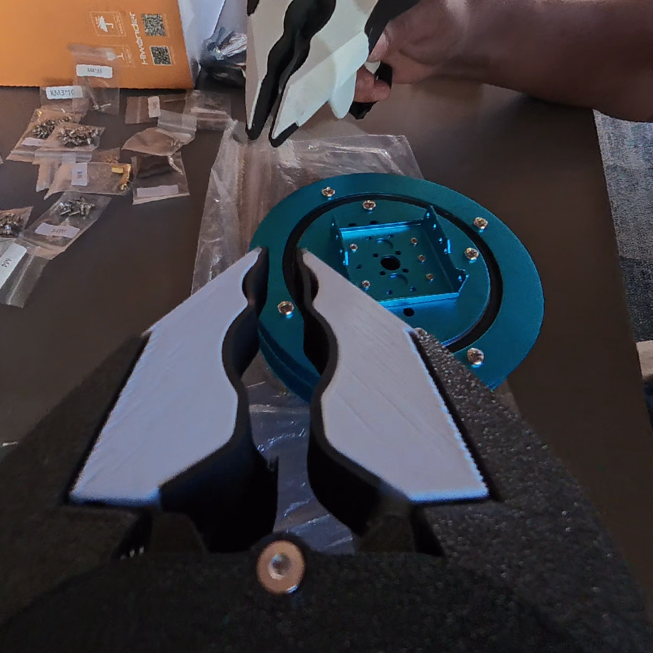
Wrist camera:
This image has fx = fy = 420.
Input: If I'm looking through this camera, how far away is the point at [601, 100]? Measure in cm.
Output: roughly 37.1 centimeters
Input: As seen in the photo, which lies farther from the camera: the point at [322, 93] or the point at [119, 227]?
Output: the point at [119, 227]
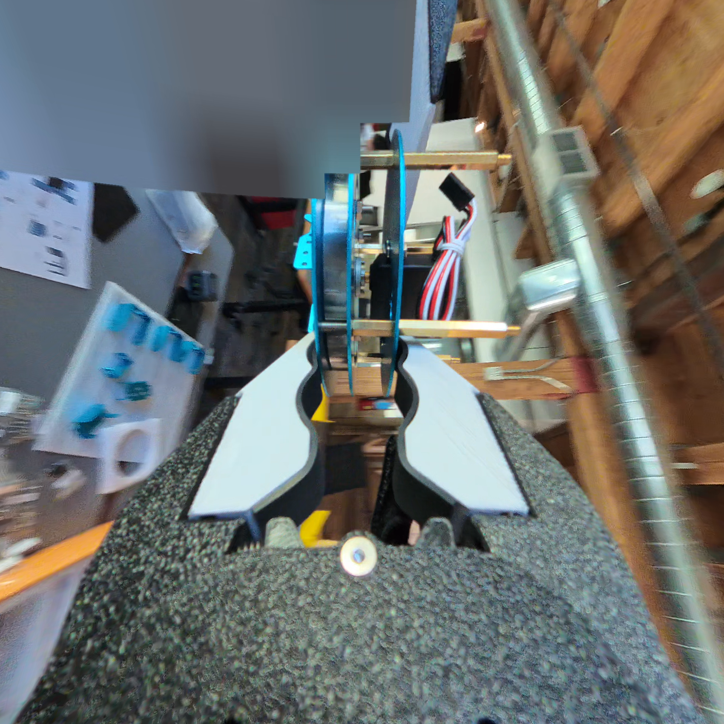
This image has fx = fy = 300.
Input: If I'm looking through this camera, how far away is the point at [129, 342]? Measure in cm.
Output: roughly 61.4 centimeters
Input: As seen in the photo, which lies farther from the camera: the point at [634, 105] or the point at [7, 402]?
Output: the point at [634, 105]
